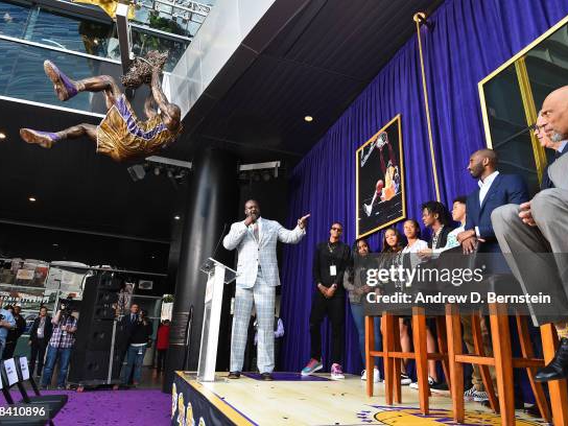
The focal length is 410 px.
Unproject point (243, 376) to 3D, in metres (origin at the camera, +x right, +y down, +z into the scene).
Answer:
(-0.34, 1.38, 3.51)

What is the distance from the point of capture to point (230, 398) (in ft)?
7.27

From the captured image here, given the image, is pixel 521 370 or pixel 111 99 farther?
pixel 111 99

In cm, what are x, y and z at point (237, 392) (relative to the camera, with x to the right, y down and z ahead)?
(-28, 107, 249)

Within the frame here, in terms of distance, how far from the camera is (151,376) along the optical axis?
9321mm

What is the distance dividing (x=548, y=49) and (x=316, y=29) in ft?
7.77

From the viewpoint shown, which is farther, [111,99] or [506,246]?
[111,99]

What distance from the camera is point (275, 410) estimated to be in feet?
6.25

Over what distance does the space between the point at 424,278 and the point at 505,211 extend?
0.90 metres

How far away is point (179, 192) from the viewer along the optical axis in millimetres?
9232

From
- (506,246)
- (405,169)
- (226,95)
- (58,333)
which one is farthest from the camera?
(58,333)

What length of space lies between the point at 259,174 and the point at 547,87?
4.81 meters

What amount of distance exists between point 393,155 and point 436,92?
32.2 inches

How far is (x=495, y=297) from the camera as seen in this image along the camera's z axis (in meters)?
1.64

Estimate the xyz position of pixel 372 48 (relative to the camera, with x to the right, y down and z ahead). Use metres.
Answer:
(0.99, -1.84, 4.61)

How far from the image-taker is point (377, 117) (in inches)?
195

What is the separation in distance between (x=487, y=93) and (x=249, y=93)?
10.5 ft

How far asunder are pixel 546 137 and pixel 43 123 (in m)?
6.93

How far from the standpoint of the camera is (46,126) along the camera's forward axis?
662cm

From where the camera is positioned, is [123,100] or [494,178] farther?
[123,100]

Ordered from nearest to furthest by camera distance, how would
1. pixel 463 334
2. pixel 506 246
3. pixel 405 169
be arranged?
pixel 506 246 < pixel 463 334 < pixel 405 169

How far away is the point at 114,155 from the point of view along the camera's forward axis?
4.80 m

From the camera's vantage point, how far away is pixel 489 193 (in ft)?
7.59
